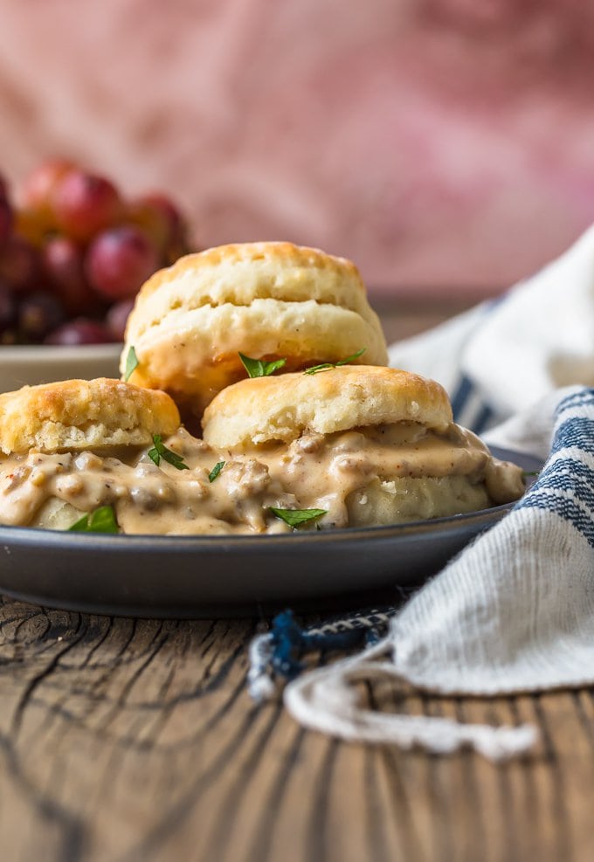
At its longest, the split biscuit seen at <360, 446> measures roughly 3.2 inches.
Measured along its longest side, the biscuit seen at <246, 318> is about 2.6 inches.
The camera is separated from the chopped parsley garnish seen at <334, 364> by 16.6 inches.
